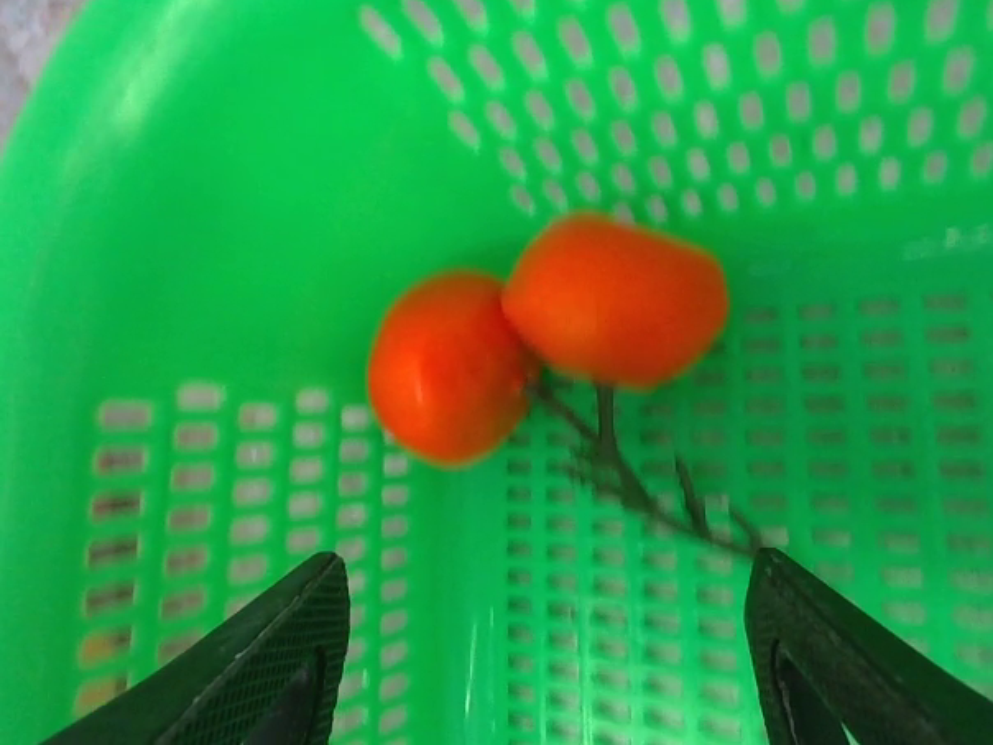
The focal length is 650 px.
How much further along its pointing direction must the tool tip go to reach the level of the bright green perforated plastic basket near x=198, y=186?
about 3.6cm

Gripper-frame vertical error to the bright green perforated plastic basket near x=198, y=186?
5.1cm up

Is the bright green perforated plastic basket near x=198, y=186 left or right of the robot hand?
left

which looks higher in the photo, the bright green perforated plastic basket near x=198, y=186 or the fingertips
the bright green perforated plastic basket near x=198, y=186

